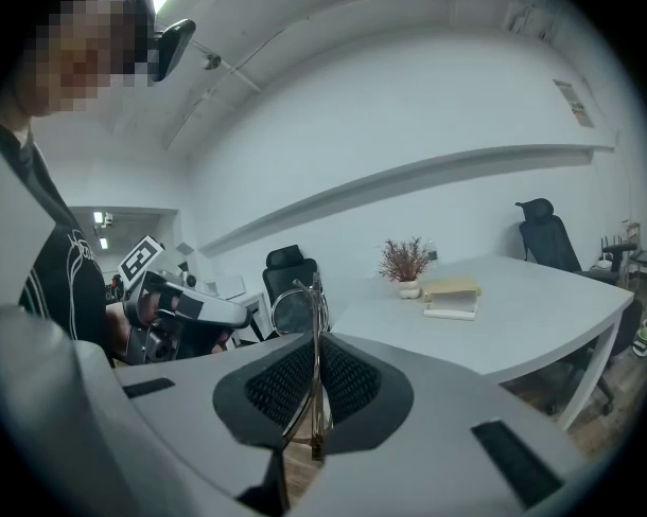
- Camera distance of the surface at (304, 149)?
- I'd estimate 1151 mm.
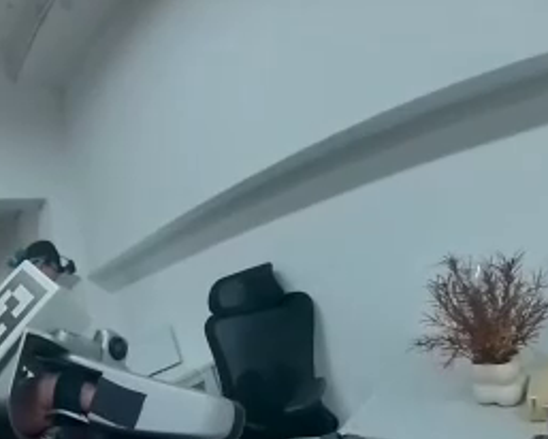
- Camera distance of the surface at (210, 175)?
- I'd estimate 1397 mm.
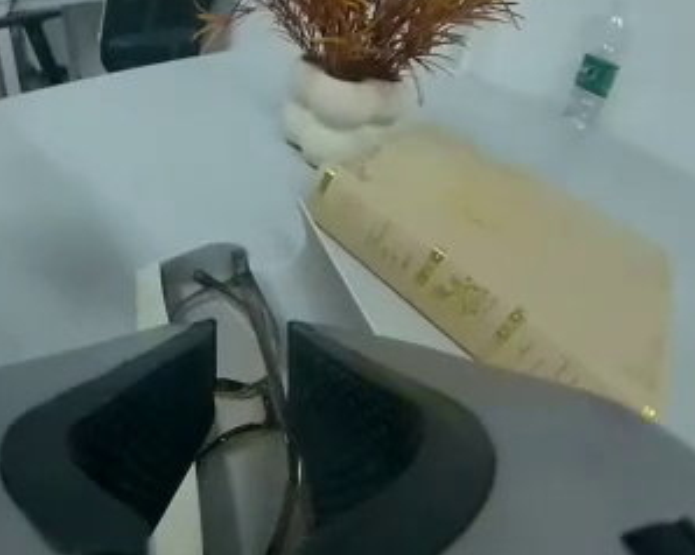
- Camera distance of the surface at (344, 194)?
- I'd estimate 208 mm.
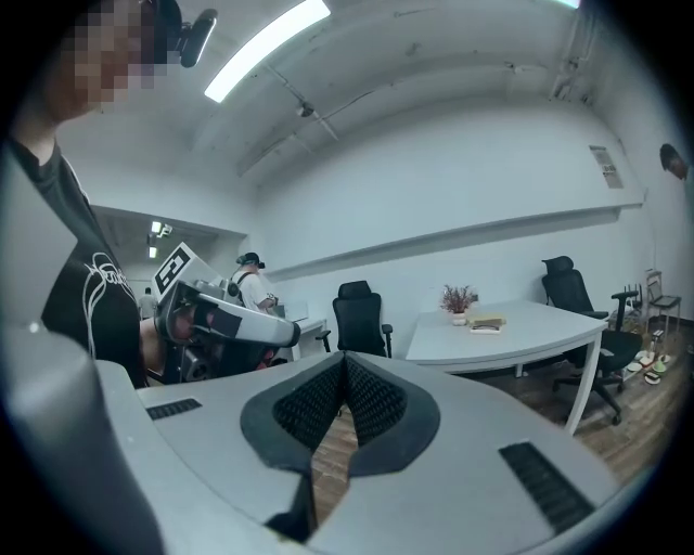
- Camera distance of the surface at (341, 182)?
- I'd estimate 1789 mm.
